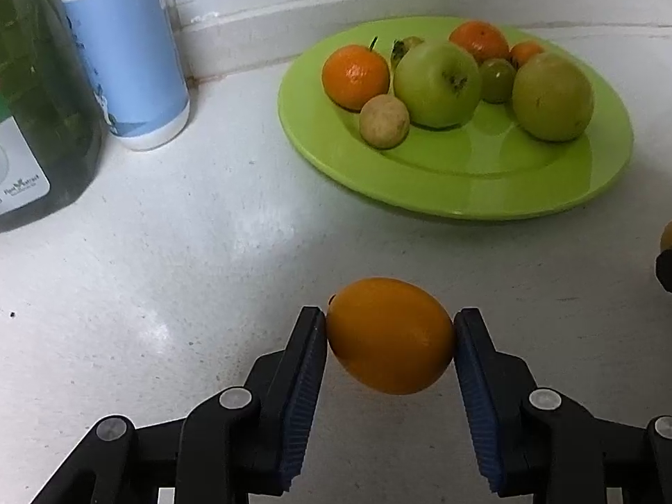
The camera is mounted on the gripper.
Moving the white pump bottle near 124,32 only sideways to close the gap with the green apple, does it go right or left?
Right.
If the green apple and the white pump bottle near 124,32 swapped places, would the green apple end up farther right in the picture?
No.
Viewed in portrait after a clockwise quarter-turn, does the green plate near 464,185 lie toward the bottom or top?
Bottom.
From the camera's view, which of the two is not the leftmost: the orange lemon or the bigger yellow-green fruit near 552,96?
The bigger yellow-green fruit.
